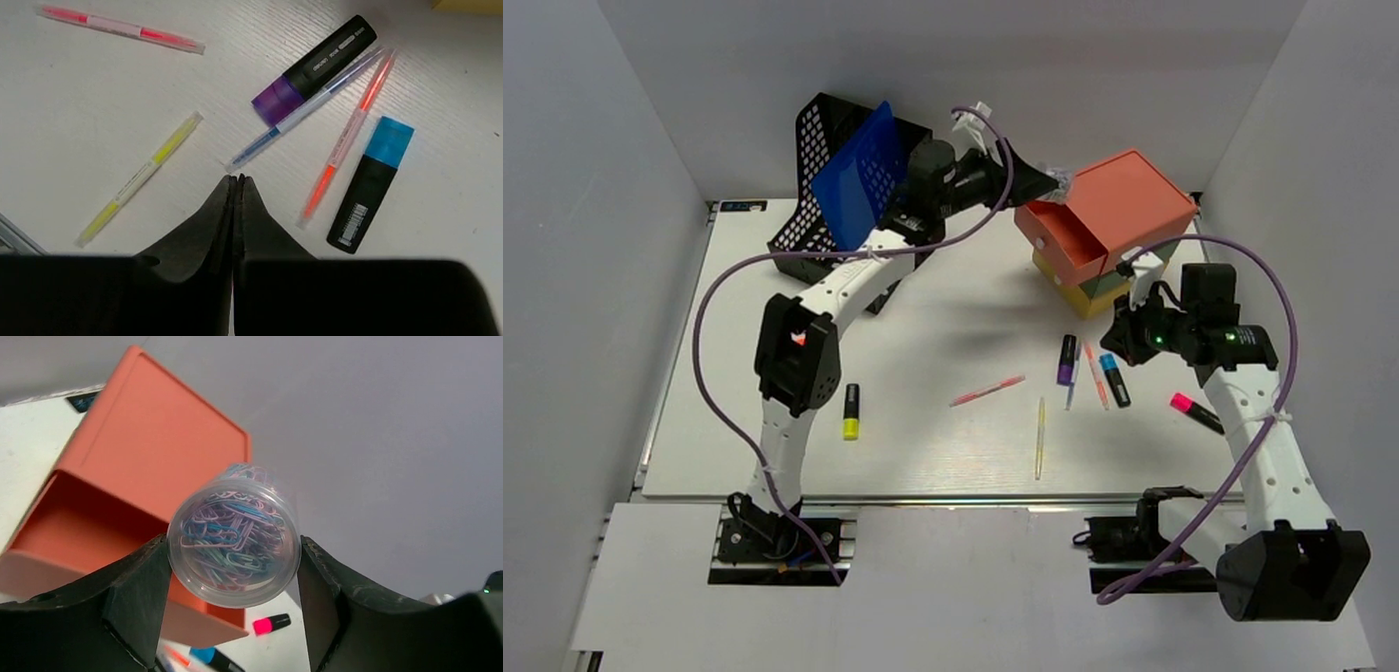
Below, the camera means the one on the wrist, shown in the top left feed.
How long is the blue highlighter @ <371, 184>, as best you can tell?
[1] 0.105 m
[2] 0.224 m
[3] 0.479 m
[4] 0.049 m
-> 1
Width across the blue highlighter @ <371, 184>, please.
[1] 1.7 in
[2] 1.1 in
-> 2
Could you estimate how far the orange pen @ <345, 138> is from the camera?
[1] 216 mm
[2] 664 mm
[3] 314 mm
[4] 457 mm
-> 3
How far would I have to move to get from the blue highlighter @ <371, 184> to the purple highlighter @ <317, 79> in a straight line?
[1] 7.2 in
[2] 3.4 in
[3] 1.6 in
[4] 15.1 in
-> 2
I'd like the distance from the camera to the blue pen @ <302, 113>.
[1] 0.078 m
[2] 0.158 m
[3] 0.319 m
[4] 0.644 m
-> 3
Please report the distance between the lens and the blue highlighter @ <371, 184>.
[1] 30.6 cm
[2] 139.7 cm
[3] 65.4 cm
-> 1
